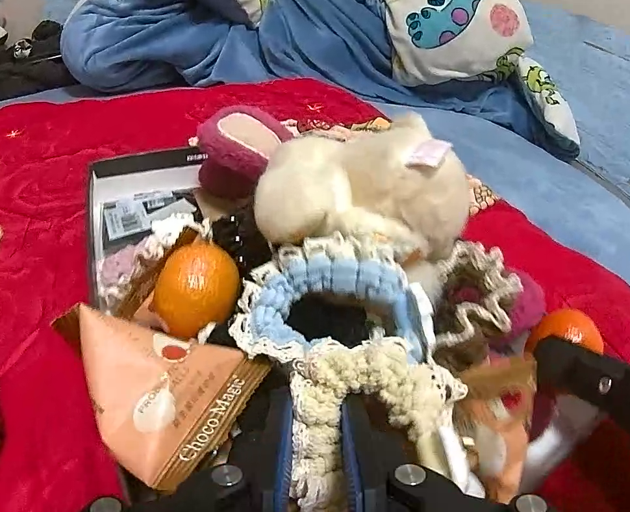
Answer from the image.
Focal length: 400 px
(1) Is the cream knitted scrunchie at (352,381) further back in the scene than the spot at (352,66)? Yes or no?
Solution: no
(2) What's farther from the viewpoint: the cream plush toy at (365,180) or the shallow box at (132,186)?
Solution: the shallow box
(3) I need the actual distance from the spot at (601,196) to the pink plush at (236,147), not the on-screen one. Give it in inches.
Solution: 25.9 inches
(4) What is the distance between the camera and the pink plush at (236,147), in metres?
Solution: 0.246 metres
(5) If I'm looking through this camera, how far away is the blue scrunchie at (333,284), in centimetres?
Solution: 13.0 centimetres
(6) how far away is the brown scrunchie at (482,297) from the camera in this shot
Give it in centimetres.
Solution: 13.7 centimetres
